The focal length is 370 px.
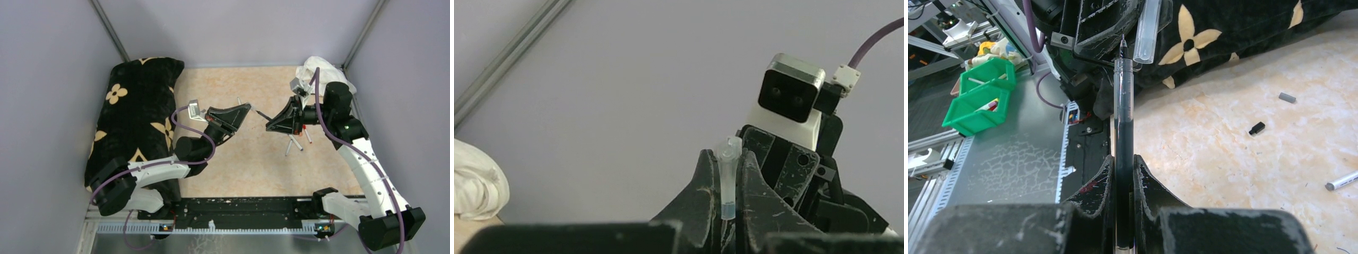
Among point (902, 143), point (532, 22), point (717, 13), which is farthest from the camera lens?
point (532, 22)

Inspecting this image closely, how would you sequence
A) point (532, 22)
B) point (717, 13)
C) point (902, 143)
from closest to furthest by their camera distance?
point (902, 143)
point (717, 13)
point (532, 22)

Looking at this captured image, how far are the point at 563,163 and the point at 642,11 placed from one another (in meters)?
0.368

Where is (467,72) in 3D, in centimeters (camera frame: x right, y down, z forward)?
(-43.5, -11.6, 81.7)

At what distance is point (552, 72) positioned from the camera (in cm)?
83.9

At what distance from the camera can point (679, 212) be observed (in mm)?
85

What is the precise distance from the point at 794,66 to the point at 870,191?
0.539 metres

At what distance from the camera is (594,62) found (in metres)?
0.821

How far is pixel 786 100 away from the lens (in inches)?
10.36

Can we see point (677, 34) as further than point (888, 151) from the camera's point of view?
Yes

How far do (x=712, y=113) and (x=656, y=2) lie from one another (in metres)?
0.278

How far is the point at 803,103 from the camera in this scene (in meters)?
0.258

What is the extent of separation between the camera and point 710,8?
77.6 cm

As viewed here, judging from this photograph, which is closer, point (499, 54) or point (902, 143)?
point (902, 143)

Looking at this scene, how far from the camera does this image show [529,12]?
82.4 cm

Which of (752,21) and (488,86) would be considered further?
(488,86)

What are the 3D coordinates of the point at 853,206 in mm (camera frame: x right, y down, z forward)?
(159, 73, 318)

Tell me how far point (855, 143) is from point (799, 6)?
307 millimetres

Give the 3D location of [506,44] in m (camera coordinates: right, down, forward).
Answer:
(-0.368, -0.181, 0.838)

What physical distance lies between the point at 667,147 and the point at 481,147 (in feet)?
1.356

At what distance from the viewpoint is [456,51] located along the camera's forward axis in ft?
2.497

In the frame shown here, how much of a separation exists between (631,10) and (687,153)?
33.7cm

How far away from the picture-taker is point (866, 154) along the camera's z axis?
68.4 centimetres
